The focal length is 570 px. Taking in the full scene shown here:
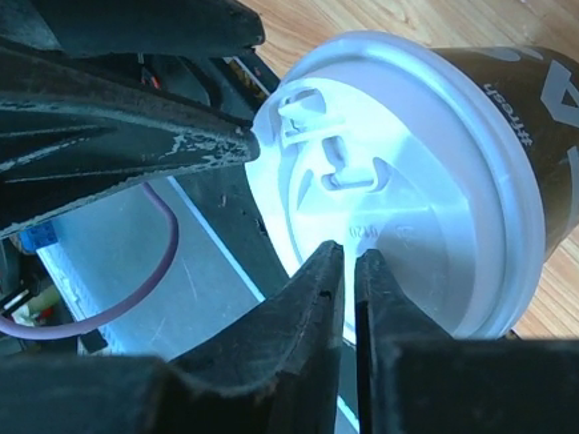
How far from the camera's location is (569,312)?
22.2cm

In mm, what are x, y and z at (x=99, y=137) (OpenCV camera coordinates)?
(-42, -18, 134)

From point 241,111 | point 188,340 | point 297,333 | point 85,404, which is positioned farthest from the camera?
point 188,340

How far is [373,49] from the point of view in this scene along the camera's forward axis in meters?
0.133

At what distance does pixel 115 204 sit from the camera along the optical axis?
0.583 metres

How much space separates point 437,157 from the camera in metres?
0.117

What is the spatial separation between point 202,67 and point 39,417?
1.187ft

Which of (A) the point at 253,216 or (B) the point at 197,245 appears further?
(B) the point at 197,245

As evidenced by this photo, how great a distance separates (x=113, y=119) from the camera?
0.129 meters

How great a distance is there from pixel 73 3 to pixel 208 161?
5.1 cm

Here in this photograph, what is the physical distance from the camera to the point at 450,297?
0.129m

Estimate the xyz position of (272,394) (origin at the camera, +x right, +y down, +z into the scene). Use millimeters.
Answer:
(-2, 20, 65)

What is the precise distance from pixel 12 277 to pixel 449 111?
2785 mm

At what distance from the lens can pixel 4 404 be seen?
3.5cm

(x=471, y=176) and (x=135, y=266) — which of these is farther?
(x=135, y=266)

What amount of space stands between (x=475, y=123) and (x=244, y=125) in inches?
2.22

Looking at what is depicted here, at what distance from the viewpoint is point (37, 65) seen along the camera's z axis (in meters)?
0.115

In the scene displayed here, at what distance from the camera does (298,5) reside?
0.950 ft

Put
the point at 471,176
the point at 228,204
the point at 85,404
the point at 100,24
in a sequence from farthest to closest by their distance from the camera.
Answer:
the point at 228,204 > the point at 100,24 > the point at 471,176 > the point at 85,404

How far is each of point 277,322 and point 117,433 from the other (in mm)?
59

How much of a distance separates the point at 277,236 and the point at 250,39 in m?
0.057

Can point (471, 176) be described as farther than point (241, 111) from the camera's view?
No

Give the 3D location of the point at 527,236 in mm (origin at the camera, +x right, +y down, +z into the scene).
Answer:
(52, 4, 118)
